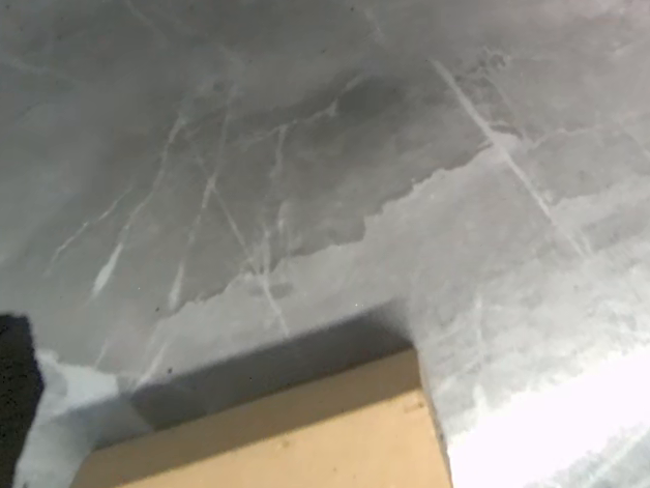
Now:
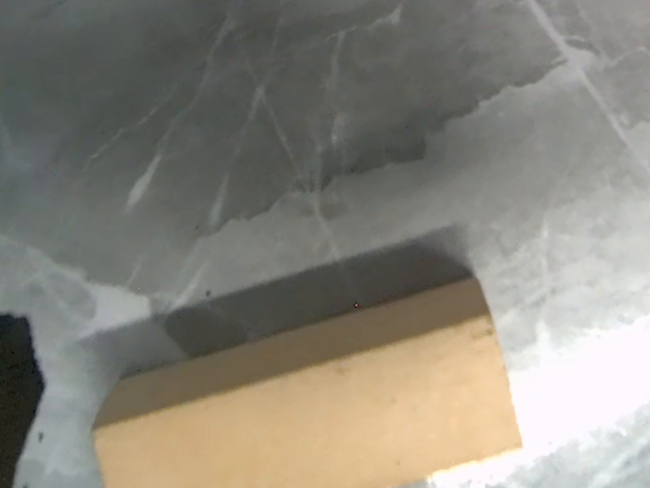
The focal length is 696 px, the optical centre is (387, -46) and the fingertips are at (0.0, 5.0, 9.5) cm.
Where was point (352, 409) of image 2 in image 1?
[297, 479]
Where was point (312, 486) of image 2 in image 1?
out of view
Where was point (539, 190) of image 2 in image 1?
[471, 264]
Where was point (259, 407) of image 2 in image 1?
[213, 480]
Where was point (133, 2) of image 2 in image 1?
[92, 106]
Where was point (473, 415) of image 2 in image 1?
[409, 482]
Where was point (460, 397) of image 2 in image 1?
[396, 465]
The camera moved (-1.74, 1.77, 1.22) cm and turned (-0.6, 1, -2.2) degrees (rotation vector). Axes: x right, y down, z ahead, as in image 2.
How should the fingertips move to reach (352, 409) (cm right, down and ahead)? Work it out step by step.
Match in image 1: (297, 479)
Lens distortion: small
Without the rotation = (297, 479) rotated by (0.6, -1, 2.2) degrees = (266, 465)
Disparity in x = 266 - 352 = -86 px
Pixels from centre = 266 - 387 = -121 px
Depth = (focal length * move right - pixels from centre * move ahead) / disparity = (696 * (-1.74) - (-121) * 1.22) / (-86) = (-1211.04 - (-147.62)) / (-86) = -1063.42 / (-86) = 12.4 cm
Right of the camera: about -0.6 cm
Down from the camera: about 7.6 cm
Offset = (right, down, depth) - fingertips = (-0.6, 7.6, 12.4) - (0.0, 5.0, 9.5) = (-0.6, 2.6, 2.9) cm
Would closing now pinch that exact spot? no
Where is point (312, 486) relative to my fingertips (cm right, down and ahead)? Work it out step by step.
Match in image 1: out of view, so can't triangulate
Estimated depth: about 12.7 cm
Right of the camera: about -1.4 cm
Down from the camera: about 9.1 cm
Offset = (right, down, depth) - fingertips = (-1.4, 9.1, 12.7) - (0.0, 5.0, 9.5) = (-1.4, 4.1, 3.2) cm
Would closing now pinch that exact spot? no
